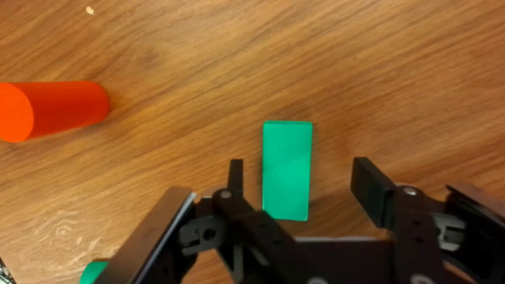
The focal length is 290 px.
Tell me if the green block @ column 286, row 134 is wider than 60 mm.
no

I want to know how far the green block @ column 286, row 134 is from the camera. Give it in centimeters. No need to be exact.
Looks like 16 cm.

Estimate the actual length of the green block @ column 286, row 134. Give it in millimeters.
close to 58 mm

